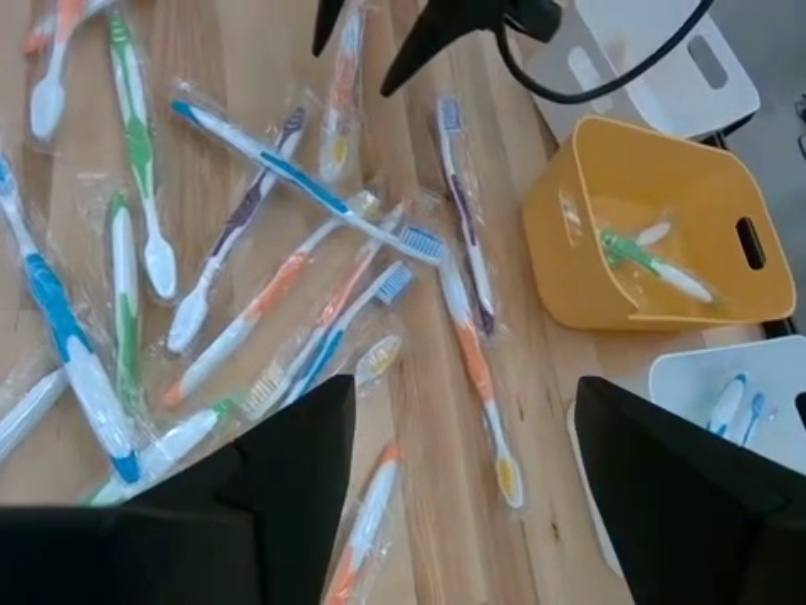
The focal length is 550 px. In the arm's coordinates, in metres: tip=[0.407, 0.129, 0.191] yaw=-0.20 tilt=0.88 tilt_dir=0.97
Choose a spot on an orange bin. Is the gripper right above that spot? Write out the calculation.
Orange bin: pixel (628, 177)
Where the gripper would land: (266, 492)
Gap right in the image ~ 0.258 m
Gap up in the image ~ 0.255 m
Image right, in the arm's axes = (cos(yaw), sin(yaw)) = (cos(-0.20), sin(-0.20)) = (0.980, -0.199)
Image up, in the arm's axes = (-sin(yaw), cos(yaw)) = (0.199, 0.980)
Move = gap right * image right + gap up * image up = 0.258 * (0.980, -0.199) + 0.255 * (0.199, 0.980) = (0.304, 0.199) m
Goal = tip + move = (0.407, 0.129) + (0.304, 0.199) = (0.711, 0.328) m
Distance to move = sqrt(0.304**2 + 0.199**2) = 0.363 m
Lined up (within 0.02 m)? 0.363 >= 0.02, so no
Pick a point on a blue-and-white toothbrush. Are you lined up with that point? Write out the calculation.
Blue-and-white toothbrush: pixel (99, 402)
Where the gripper would land: (266, 492)
Gap right in the image ~ -0.082 m
Gap up in the image ~ 0.031 m
Image right, in the arm's axes = (cos(yaw), sin(yaw)) = (cos(-0.20), sin(-0.20)) = (0.980, -0.199)
Image up, in the arm's axes = (-sin(yaw), cos(yaw)) = (0.199, 0.980)
Move = gap right * image right + gap up * image up = -0.082 * (0.980, -0.199) + 0.031 * (0.199, 0.980) = (-0.074, 0.047) m
Goal = tip + move = (0.407, 0.129) + (-0.074, 0.047) = (0.333, 0.176) m
Distance to move = sqrt((-0.074)**2 + 0.047**2) = 0.088 m
Lined up (within 0.02 m)? 0.088 >= 0.02, so no
